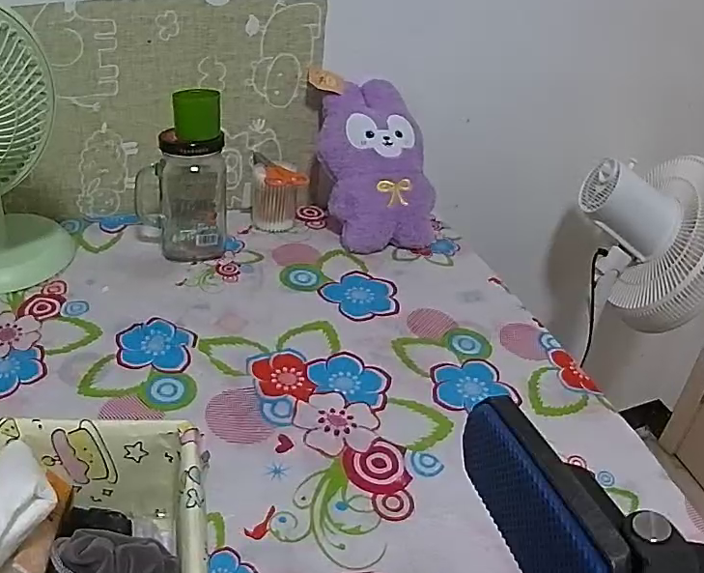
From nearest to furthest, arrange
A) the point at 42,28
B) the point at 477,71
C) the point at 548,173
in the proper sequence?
the point at 42,28 → the point at 477,71 → the point at 548,173

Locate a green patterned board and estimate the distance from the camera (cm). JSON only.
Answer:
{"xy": [170, 69], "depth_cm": 67.3}

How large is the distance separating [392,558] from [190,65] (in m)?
0.597

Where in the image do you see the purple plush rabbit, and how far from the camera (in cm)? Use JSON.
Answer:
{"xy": [378, 165], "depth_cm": 70.0}

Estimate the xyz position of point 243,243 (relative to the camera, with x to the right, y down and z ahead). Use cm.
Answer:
(-13.0, -5.2, 70.9)

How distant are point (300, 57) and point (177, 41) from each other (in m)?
0.161

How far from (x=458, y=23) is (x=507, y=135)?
0.645 feet

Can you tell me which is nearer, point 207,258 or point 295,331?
point 295,331

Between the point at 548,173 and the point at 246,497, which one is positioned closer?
the point at 246,497

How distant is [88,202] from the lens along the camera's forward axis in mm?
722

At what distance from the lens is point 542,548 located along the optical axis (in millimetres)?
88

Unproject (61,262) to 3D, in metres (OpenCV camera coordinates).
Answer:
(-0.327, -0.023, 0.616)

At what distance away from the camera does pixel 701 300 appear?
30.52 inches

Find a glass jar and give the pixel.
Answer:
[194, 204]

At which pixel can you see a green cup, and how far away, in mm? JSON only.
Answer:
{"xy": [196, 117], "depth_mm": 587}

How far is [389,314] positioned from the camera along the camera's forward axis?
606 millimetres

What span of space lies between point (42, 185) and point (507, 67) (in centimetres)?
68.2

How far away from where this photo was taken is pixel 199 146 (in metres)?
0.598

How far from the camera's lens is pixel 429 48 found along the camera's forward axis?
0.772 meters

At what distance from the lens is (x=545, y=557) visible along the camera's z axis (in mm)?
86

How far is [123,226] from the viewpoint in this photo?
0.712 metres

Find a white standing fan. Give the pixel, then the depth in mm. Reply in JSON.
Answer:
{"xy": [662, 243], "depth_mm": 833}

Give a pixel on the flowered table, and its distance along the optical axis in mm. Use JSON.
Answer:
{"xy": [402, 320], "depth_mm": 602}
